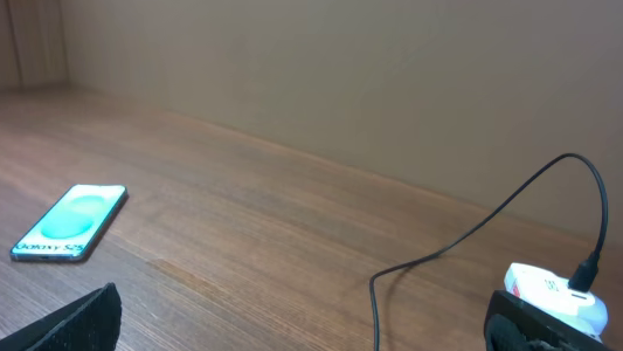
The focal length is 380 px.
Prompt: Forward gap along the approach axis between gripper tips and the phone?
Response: 24.8cm.

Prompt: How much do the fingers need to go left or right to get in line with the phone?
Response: Left by 25.0cm.

